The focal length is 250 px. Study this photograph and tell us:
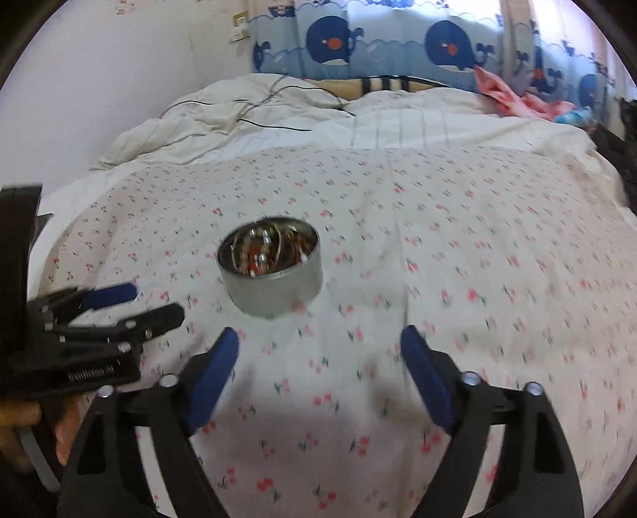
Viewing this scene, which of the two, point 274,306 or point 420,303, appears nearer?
point 420,303

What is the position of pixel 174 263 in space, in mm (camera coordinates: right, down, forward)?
(-185, -5, 274)

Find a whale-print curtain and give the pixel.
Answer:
[398, 40]

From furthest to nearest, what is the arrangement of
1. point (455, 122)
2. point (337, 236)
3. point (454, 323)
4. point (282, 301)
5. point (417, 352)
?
point (455, 122), point (337, 236), point (282, 301), point (454, 323), point (417, 352)

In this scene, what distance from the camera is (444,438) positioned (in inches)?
4.21

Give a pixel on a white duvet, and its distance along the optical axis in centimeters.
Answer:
(199, 126), 62.2 centimeters

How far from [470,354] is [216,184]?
47.5 cm

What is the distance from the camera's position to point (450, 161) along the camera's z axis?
0.35 metres

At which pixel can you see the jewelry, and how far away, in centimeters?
[267,251], 23.1 centimeters

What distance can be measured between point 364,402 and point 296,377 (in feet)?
0.17

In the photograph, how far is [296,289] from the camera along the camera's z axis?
20.5 cm

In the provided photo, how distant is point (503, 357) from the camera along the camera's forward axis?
14.7 cm

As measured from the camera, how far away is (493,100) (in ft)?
1.72

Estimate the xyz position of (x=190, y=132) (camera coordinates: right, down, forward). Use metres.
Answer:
(-0.406, -0.425, 0.605)

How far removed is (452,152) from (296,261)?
38.5 centimetres

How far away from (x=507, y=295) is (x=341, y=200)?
0.790 ft

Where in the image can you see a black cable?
(275, 127)

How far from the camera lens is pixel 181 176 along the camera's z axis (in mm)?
507

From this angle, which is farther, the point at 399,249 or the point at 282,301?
the point at 399,249

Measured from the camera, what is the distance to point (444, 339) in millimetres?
155

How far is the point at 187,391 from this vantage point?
0.213 ft
